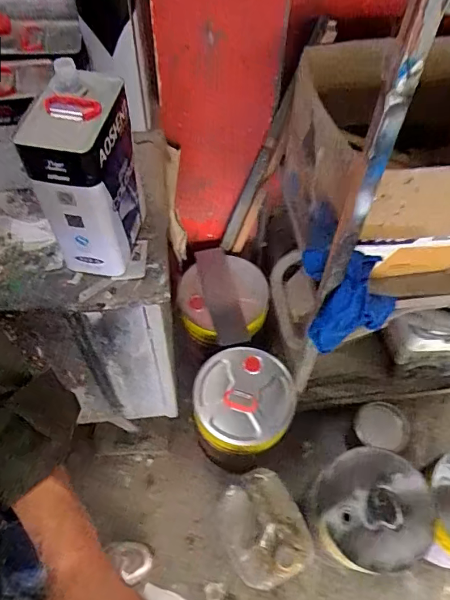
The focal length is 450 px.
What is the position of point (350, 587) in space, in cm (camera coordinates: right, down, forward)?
(34.8, 79.6, 123.9)

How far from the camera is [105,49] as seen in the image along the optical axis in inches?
30.80

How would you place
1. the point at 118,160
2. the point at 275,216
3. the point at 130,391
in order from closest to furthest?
the point at 118,160 → the point at 130,391 → the point at 275,216

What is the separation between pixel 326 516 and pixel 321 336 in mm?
450

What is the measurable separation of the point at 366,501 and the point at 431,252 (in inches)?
23.06

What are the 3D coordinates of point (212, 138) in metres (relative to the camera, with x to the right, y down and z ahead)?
(-0.030, -0.403, 1.120)

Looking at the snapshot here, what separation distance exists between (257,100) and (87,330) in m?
0.605

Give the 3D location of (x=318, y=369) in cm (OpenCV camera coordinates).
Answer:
(29.8, 22.1, 142.3)

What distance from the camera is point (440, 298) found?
93.1cm

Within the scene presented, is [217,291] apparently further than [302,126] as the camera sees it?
Yes

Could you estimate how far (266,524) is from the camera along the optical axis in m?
0.976

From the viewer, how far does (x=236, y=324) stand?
1.272 m

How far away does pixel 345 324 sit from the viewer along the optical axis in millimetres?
859

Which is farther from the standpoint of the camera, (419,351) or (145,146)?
(419,351)

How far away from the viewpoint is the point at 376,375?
135.5cm

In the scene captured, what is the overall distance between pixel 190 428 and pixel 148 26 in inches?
41.81

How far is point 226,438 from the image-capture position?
1.112 m

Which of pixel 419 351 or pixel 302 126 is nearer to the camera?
pixel 302 126

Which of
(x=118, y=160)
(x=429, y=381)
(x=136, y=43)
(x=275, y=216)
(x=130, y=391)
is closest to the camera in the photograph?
(x=118, y=160)

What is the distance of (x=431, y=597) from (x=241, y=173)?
1.274 meters

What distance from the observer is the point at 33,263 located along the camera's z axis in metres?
0.757

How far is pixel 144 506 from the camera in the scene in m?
1.342

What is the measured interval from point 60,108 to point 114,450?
1.077m
